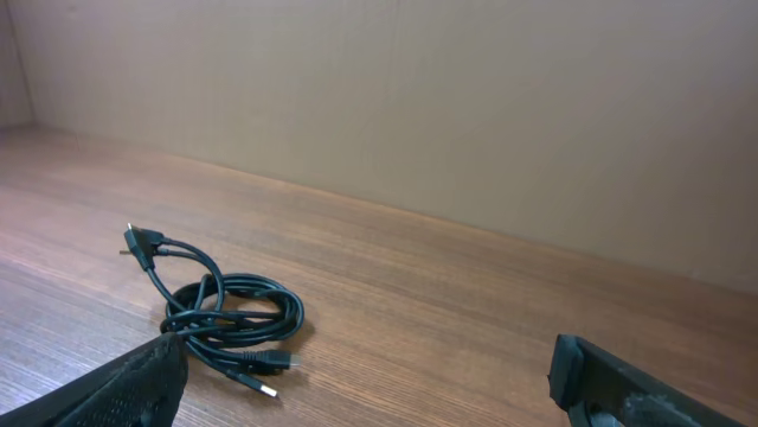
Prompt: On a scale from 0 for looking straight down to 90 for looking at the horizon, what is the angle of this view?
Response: 65 deg

